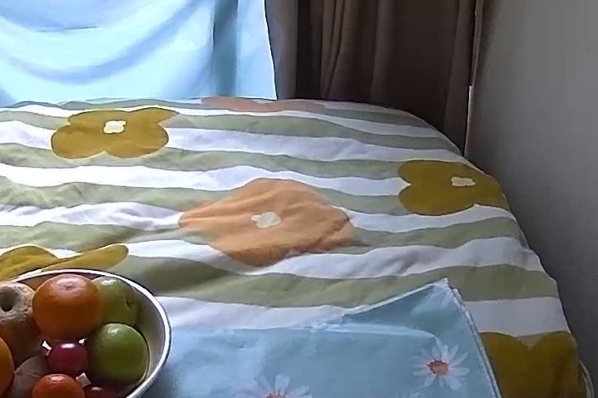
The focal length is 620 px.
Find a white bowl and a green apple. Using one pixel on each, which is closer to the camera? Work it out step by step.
White bowl: pixel (156, 334), depth ≈ 52.7 cm
Green apple: pixel (116, 353), depth ≈ 47.2 cm
Depths: 47.2 < 52.7
Closer to the camera: green apple
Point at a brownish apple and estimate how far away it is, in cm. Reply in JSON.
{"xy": [2, 307], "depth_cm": 50.3}
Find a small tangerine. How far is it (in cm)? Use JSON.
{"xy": [57, 397], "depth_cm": 43.2}
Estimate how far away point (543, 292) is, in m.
0.83
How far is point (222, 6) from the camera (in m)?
1.62
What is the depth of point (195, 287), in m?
0.91
